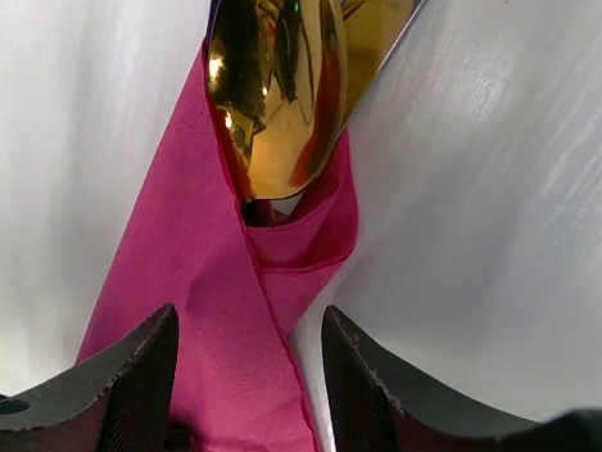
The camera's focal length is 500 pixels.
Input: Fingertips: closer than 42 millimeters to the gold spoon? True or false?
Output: False.
